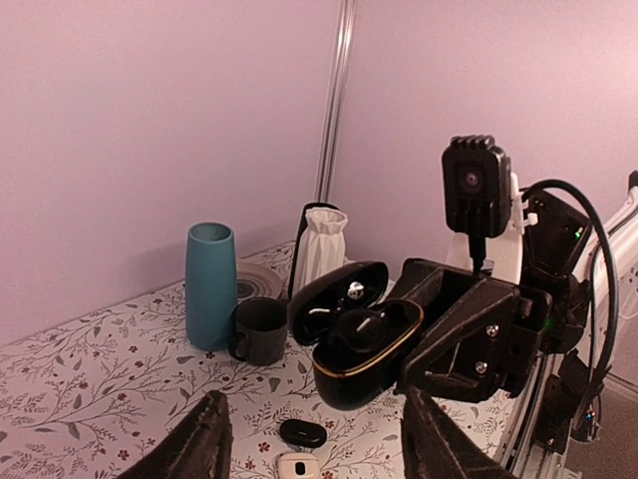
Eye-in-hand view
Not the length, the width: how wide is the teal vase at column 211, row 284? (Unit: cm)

8.2 centimeters.

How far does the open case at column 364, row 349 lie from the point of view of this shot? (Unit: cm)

11.1 centimeters.

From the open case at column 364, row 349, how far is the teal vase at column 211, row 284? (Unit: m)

0.426 meters.

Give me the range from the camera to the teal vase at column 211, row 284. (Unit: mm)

498 millimeters.

